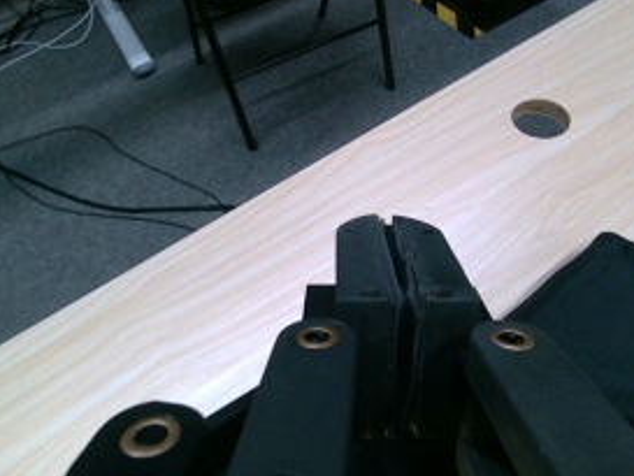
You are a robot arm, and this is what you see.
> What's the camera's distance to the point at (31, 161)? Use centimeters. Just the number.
142.1
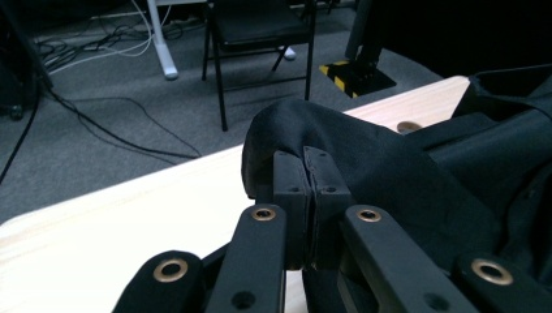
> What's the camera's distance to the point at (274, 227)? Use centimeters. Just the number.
6.8
